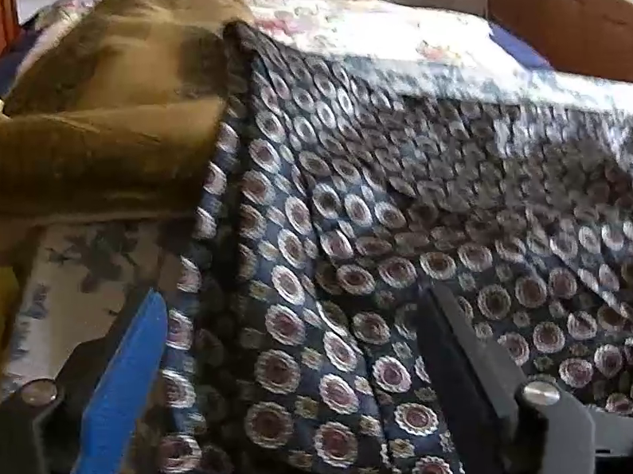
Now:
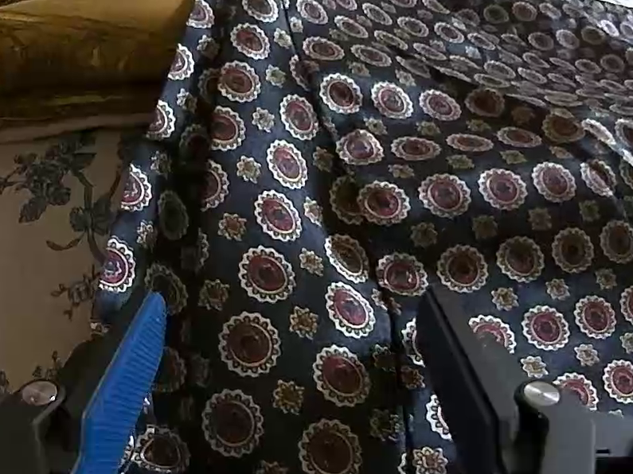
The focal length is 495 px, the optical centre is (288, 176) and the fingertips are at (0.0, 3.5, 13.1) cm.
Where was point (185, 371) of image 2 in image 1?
[229, 406]
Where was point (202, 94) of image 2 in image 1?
[230, 201]
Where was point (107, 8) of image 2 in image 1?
[162, 128]
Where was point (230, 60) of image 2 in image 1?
[250, 170]
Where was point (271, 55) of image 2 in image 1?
[278, 166]
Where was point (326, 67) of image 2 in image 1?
[317, 178]
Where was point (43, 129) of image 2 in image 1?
[93, 216]
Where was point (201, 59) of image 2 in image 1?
[228, 174]
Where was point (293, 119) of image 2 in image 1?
[295, 217]
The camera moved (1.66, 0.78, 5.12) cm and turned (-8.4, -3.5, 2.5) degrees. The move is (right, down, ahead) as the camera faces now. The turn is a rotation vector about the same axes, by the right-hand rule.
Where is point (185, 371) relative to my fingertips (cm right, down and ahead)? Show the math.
In image 1: (229, 406)
Lens distortion: large, but it has little effect on this depth
Without the rotation = (229, 406) rotated by (8.4, 3.5, -2.5) degrees = (270, 324)
Shift in x = 270 - 185 = 85 px
Pixels from centre = 270 - 288 = -18 px
Depth = (focal length * move right - pixels from centre * move ahead) / shift = (495 * 1.66 - (-18) * 5.12) / 85 = (821.7 - (-92.16)) / 85 = 913.86 / 85 = 10.8 cm
Right of the camera ≈ -2.4 cm
Down from the camera ≈ 4.6 cm
Offset = (right, down, depth) - fingertips = (-2.4, 4.6, 10.8) - (0.0, 3.5, 13.1) = (-2.4, 1.1, -2.3) cm
Between the fingers? maybe
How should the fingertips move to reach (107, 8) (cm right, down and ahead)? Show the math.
In image 1: (162, 128)
Lens distortion: too large to triangulate
Depth ≈ 15.2 cm
Right of the camera ≈ -6.1 cm
Down from the camera ≈ -5.7 cm
Offset = (right, down, depth) - fingertips = (-6.1, -5.7, 15.2) - (0.0, 3.5, 13.1) = (-6.1, -9.2, 2.1) cm
Between the fingers? no
